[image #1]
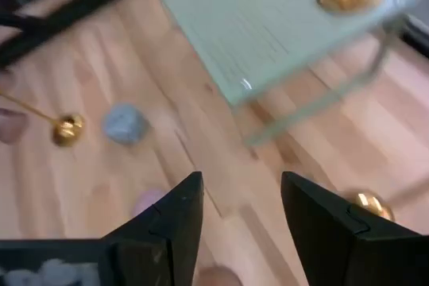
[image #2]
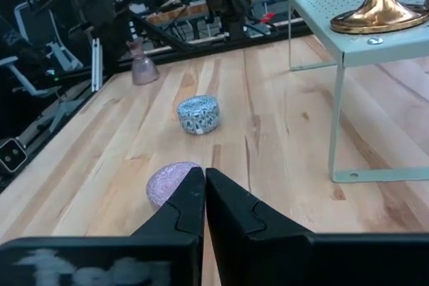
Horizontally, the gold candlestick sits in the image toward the right.
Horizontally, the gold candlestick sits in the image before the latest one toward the left.
